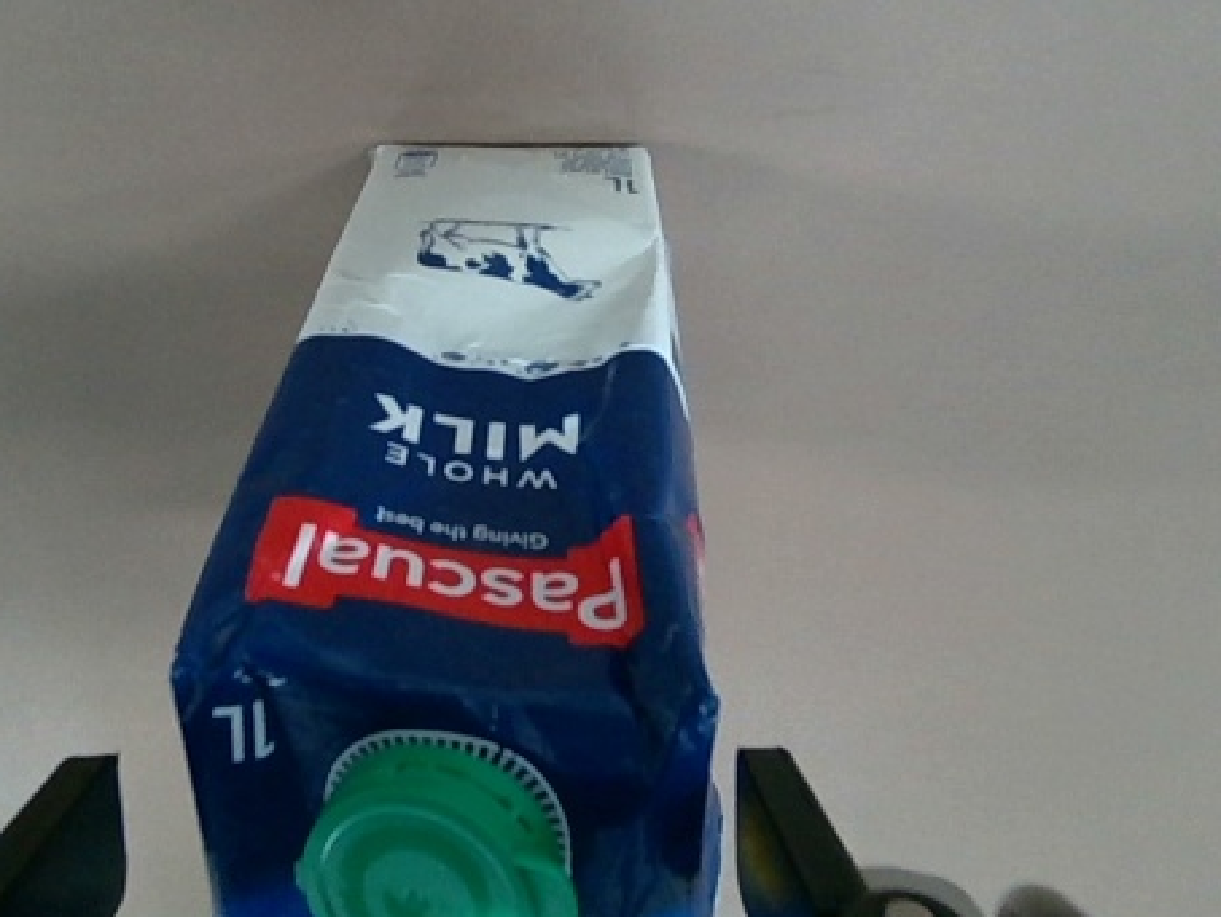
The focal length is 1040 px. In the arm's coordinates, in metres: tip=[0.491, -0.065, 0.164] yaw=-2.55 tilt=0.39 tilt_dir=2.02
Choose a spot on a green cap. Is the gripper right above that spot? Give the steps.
Green cap: pixel (434, 861)
Spot straight below the gripper: (430, 767)
Offset right in the image ≈ 0.005 m
Offset up in the image ≈ 0.025 m (measured in the arm's xy plane; from this camera angle, the point appears below the landing spot)
Image right, in the arm's axes = (cos(yaw), sin(yaw)) = (cos(-2.55), sin(-2.55)) = (-0.830, -0.558)
Image up, in the arm's axes = (-sin(yaw), cos(yaw)) = (0.558, -0.830)
Move = offset right · image right + offset up · image up = 0.005 · (-0.830, -0.558) + 0.025 · (0.558, -0.830) = (0.010, -0.024) m
New position = tip + move = (0.491, -0.065) + (0.010, -0.024) = (0.501, -0.089) m
Distance to move = √(0.010² + (-0.024)²) = 0.026 m
Lined up (within 0.02 m)? 0.026 ≥ 0.02, so no
